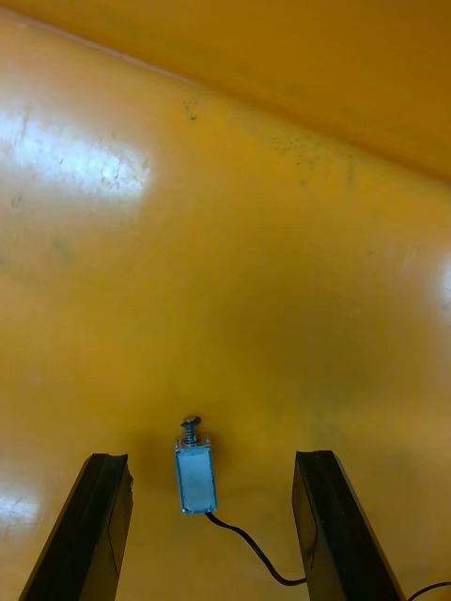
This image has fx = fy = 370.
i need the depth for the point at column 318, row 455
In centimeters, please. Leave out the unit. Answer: 9.5
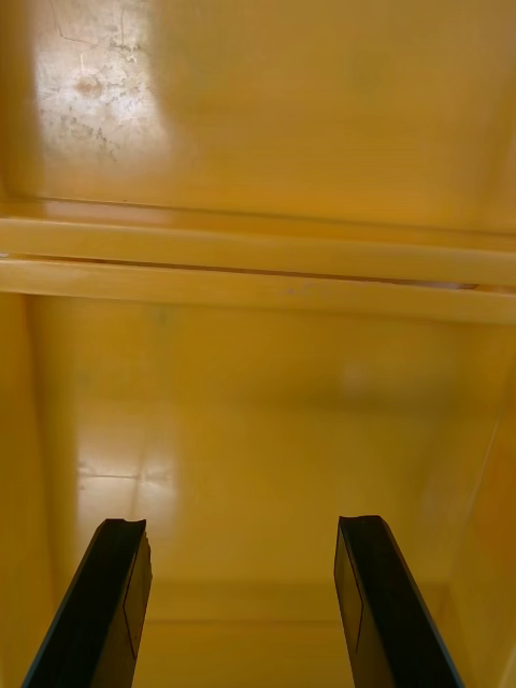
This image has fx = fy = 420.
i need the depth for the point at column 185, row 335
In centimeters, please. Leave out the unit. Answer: 25.2
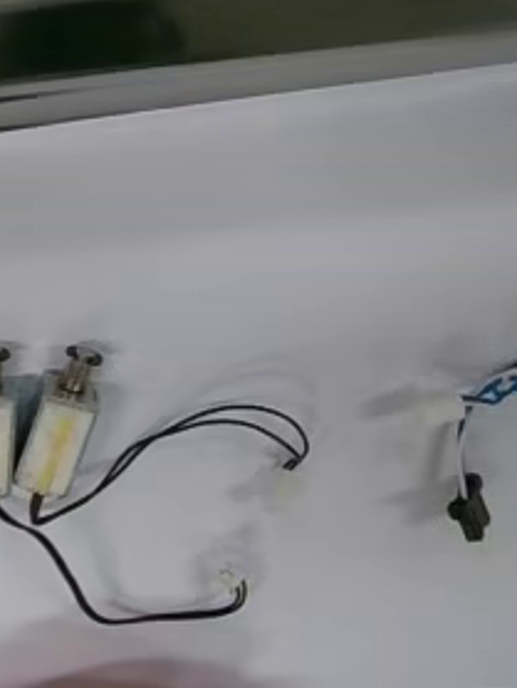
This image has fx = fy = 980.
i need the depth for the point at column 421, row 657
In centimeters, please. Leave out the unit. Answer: 23.5
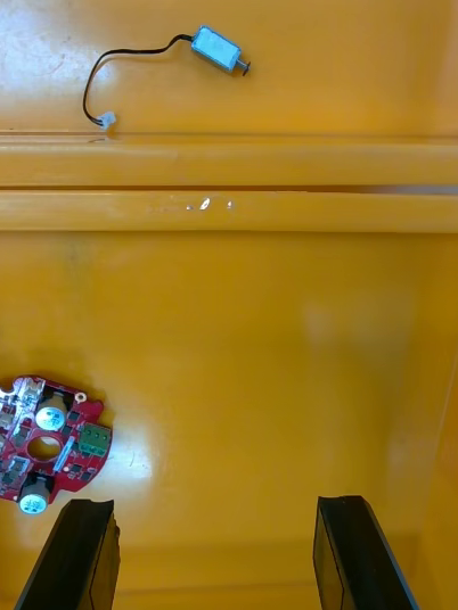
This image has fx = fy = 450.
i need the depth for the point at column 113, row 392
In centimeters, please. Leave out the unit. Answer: 26.3
